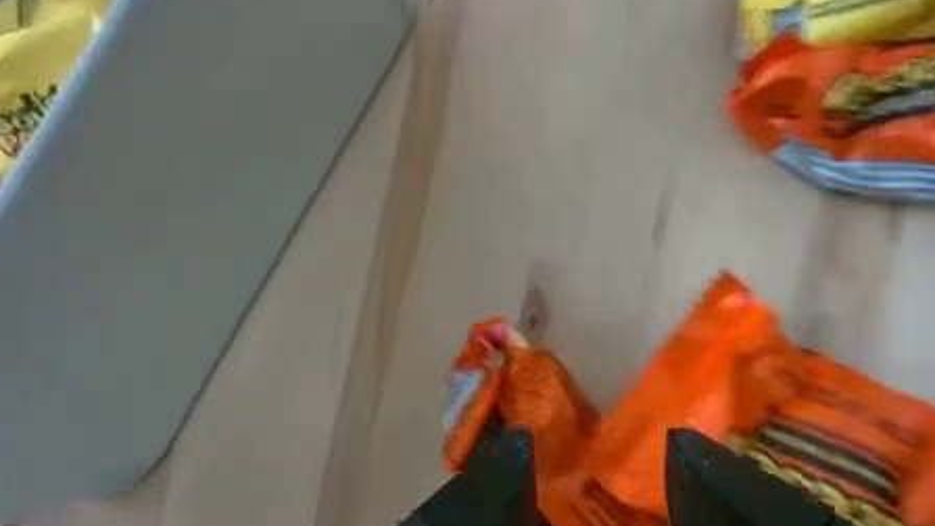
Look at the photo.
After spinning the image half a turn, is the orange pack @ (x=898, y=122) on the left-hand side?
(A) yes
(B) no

A

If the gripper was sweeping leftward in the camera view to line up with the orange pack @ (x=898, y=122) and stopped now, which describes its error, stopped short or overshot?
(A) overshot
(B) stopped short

A

